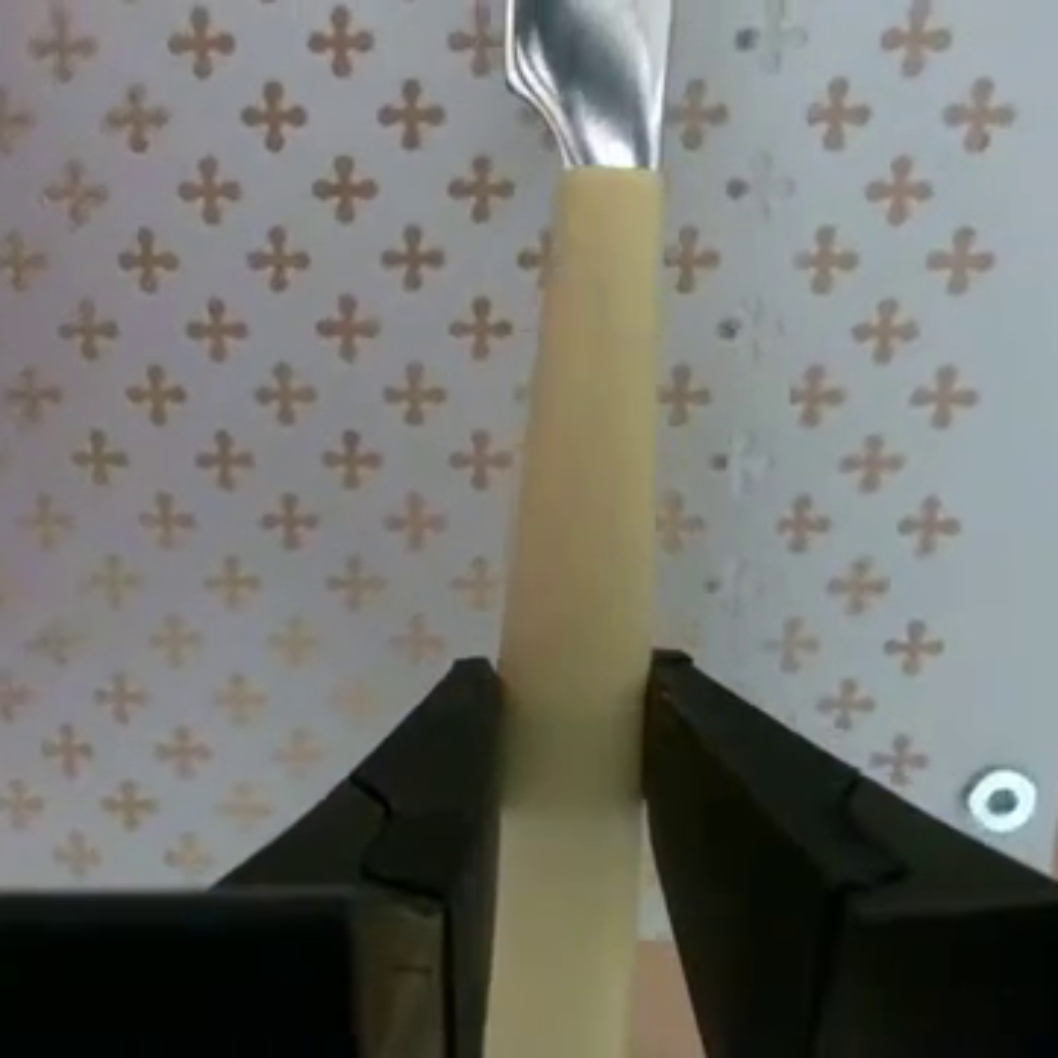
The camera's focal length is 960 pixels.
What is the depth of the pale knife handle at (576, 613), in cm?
10.2
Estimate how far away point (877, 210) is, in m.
0.10
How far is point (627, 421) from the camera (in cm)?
10.0
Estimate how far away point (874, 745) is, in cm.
12.1
